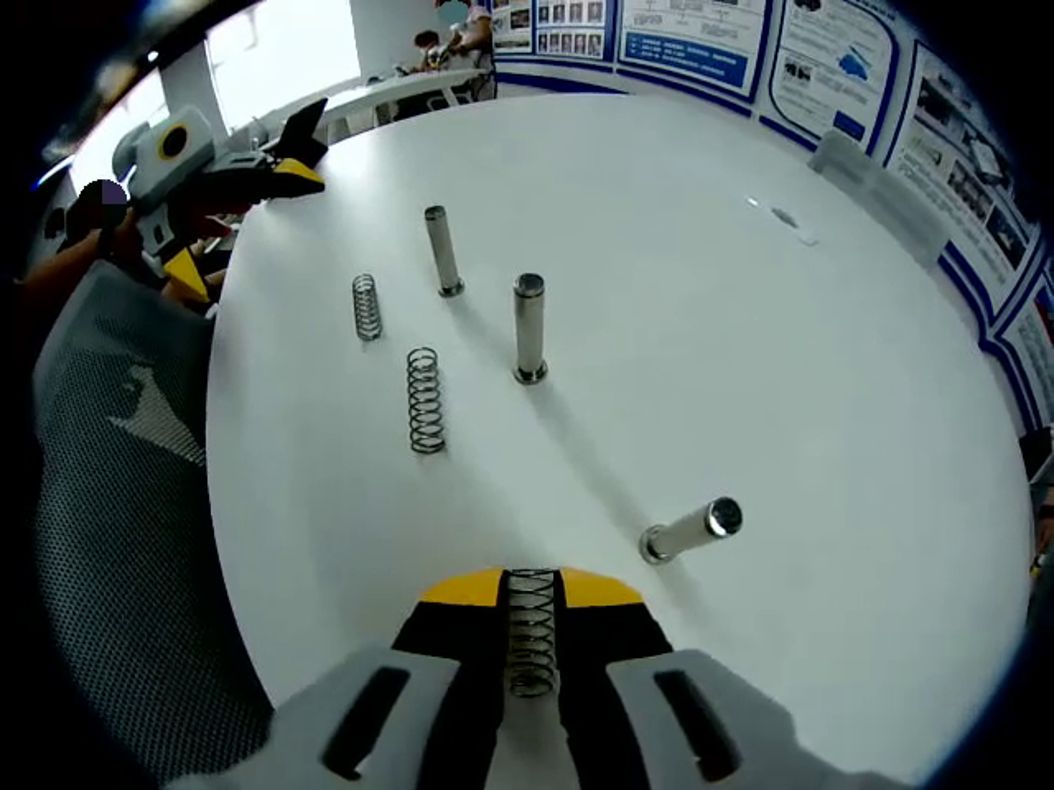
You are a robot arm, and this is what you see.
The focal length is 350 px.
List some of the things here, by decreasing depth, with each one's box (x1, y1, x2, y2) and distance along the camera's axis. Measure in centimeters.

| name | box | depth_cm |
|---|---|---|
| silver metal pin | [425, 206, 464, 298] | 19.6 |
| silver metal pin | [514, 273, 548, 385] | 12.3 |
| silver metal pin | [639, 497, 743, 565] | 8.1 |

